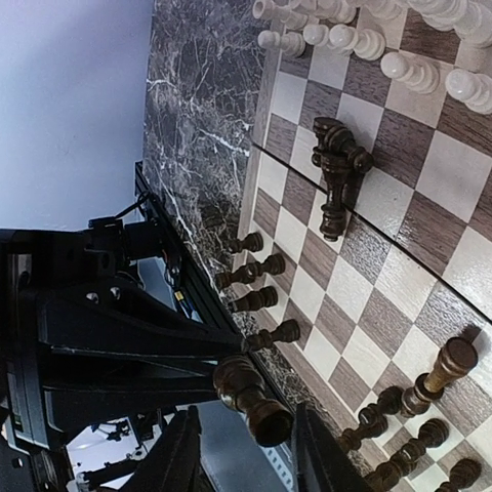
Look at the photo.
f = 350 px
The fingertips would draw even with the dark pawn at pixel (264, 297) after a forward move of 162mm.
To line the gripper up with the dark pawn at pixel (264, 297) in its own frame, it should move 14mm right and 63mm down.
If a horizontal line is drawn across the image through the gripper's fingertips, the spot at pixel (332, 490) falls below it.
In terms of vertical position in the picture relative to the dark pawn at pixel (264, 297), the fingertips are further down.
